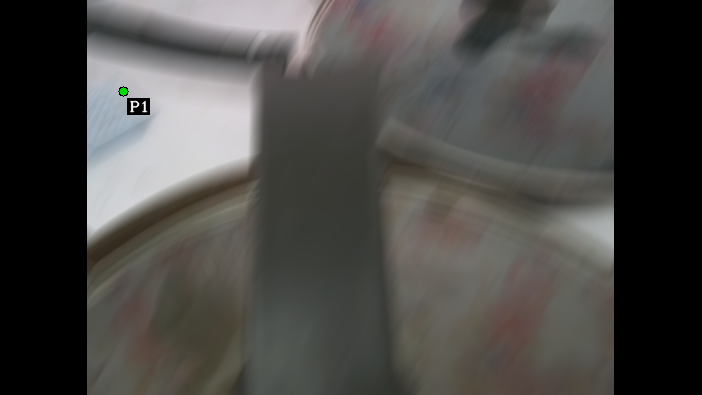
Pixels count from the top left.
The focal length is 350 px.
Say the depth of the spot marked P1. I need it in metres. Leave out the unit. 0.373
